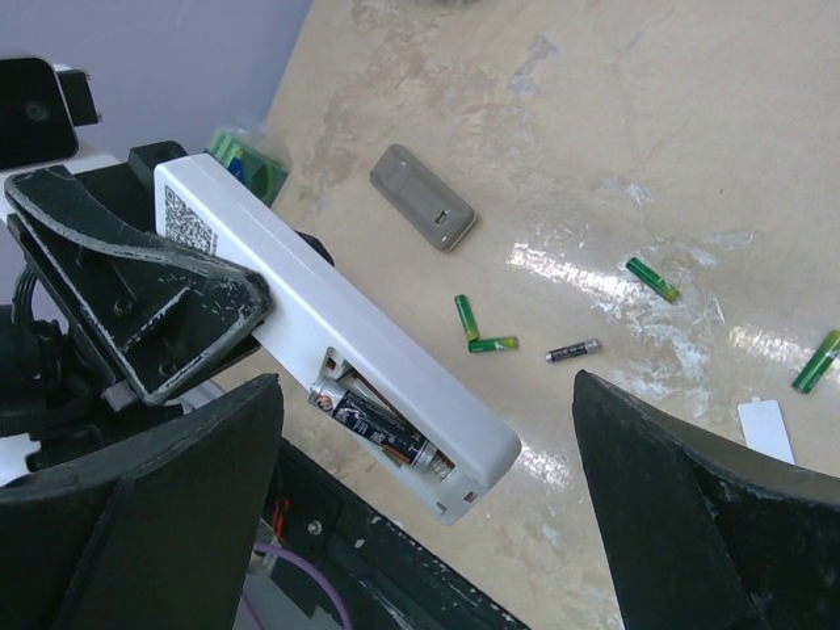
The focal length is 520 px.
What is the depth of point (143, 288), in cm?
19.4
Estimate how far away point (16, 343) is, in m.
0.242
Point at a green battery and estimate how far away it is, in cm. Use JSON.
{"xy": [637, 268], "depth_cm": 38.9}
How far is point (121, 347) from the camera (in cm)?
19.4
